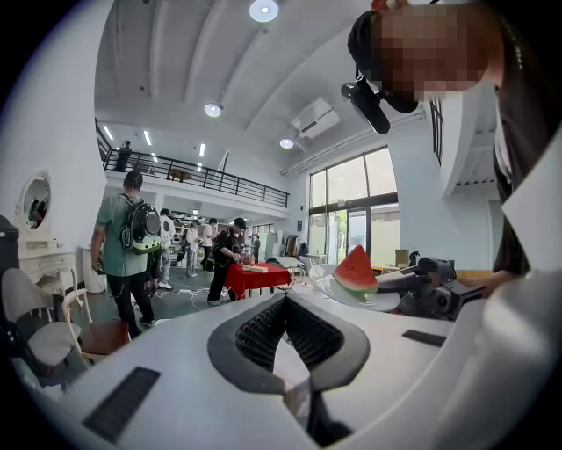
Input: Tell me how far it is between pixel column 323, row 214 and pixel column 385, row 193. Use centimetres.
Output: approx 246.0 cm
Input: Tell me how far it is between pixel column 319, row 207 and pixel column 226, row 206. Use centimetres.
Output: approx 375.7 cm
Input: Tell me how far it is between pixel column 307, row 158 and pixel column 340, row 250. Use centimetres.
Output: approx 400.1 cm
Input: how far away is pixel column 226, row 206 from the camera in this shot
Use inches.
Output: 189.5 in, roughly.
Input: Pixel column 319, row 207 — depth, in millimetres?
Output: Maybe 5464 mm.
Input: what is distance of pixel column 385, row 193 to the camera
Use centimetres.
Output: It's about 344.7 cm away.
